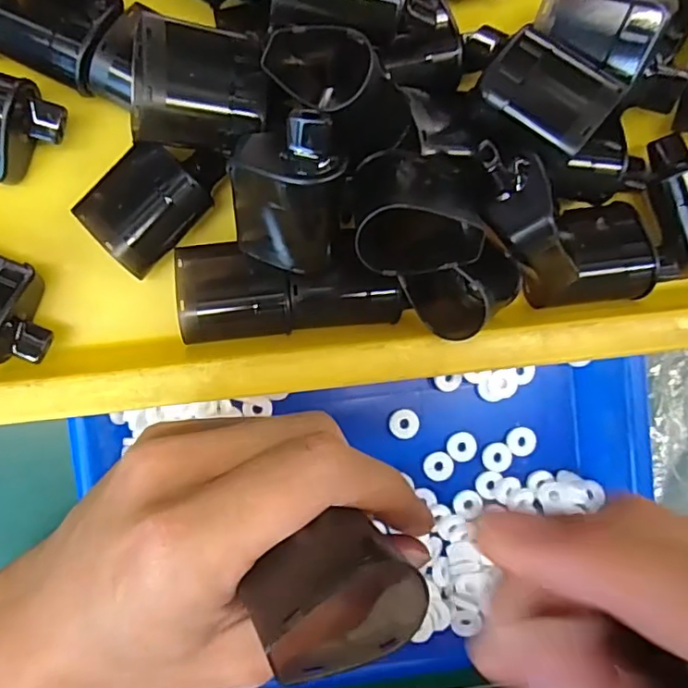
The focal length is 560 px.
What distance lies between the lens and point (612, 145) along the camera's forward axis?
0.227 m

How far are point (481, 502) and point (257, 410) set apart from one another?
0.114 metres

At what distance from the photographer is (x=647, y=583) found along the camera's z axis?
9.4cm

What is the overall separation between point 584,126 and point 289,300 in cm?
11.2

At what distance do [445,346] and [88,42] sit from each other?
16.6cm

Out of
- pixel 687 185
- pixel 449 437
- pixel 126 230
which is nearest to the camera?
pixel 126 230

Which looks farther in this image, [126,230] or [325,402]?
[325,402]

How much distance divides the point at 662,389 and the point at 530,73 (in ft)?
0.554

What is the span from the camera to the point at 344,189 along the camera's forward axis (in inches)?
7.82

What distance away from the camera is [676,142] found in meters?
0.243

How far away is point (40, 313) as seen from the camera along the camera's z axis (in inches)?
8.35

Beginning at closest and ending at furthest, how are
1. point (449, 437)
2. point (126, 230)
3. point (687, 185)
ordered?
point (126, 230) → point (687, 185) → point (449, 437)

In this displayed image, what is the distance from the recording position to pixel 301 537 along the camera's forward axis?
0.133m

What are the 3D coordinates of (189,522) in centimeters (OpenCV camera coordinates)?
(-3.6, 4.1, 12.4)

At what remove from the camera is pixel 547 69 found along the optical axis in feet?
0.673

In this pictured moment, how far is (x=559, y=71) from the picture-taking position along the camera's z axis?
20.5cm

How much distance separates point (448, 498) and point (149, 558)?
0.174 m

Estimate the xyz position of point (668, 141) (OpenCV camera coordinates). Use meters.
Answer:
(0.124, -0.078, 0.243)

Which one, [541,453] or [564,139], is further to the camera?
[541,453]

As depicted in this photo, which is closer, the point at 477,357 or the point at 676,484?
the point at 477,357

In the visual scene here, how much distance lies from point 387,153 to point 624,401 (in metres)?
0.157

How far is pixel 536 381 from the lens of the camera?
0.279 m

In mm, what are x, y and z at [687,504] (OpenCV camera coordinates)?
(158, 76, 287)
